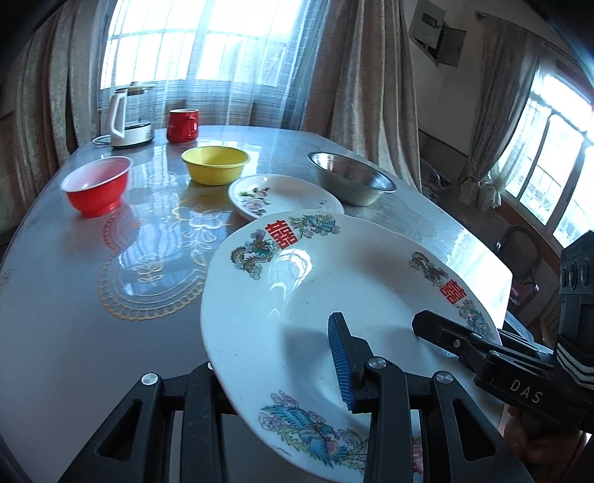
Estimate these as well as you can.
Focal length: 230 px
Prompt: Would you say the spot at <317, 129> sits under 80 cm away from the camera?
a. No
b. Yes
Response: a

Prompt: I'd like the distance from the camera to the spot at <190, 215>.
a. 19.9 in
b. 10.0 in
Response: b

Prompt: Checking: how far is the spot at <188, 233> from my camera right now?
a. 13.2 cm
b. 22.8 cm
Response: b

